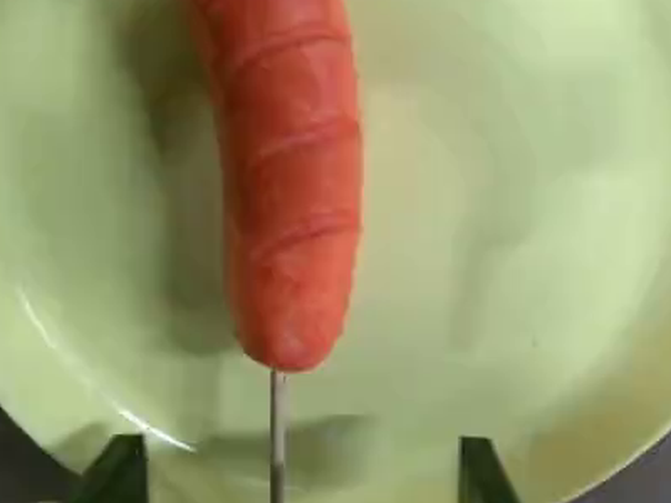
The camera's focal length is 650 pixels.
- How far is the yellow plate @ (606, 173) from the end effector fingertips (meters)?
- 0.098 meters
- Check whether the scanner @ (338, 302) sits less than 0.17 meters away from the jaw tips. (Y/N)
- not visible
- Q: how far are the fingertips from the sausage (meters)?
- 0.086 meters
